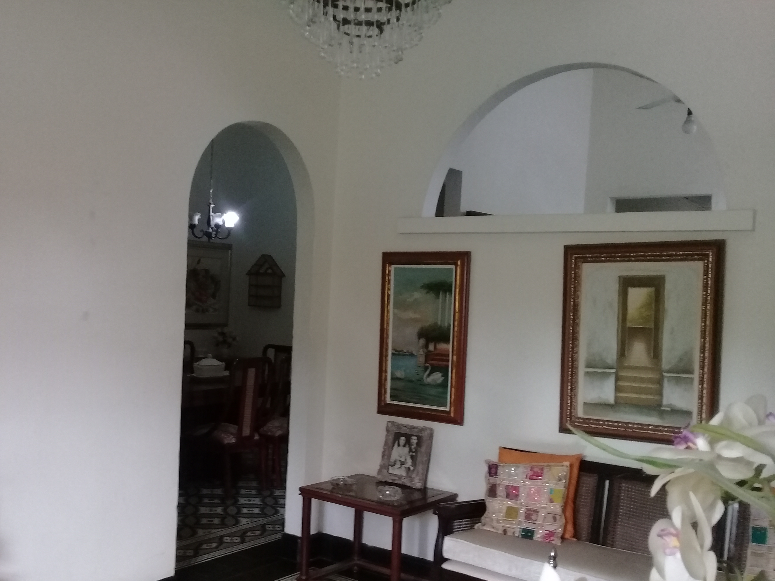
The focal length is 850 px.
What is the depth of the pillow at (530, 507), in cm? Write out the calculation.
Opposite edges: (485, 502), (564, 502)
Actual span ≈ 37.2 cm
Span in the image = 564 − 485 = 79 px
Depth = focal length × actual span / span in the image = 850 × 37.2 / 79 = 400.3 cm
